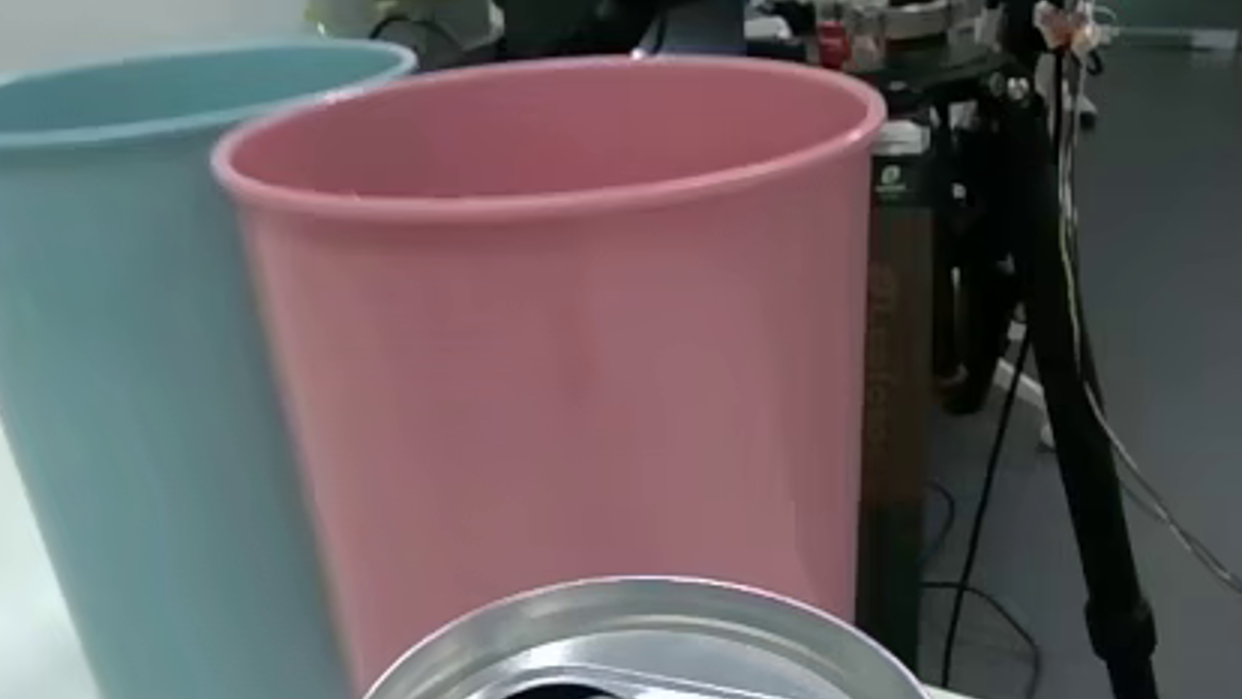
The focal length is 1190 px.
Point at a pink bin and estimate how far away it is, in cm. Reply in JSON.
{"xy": [472, 340], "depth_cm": 23.7}
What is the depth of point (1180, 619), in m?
1.836
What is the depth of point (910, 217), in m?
0.702
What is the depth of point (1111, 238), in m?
3.550
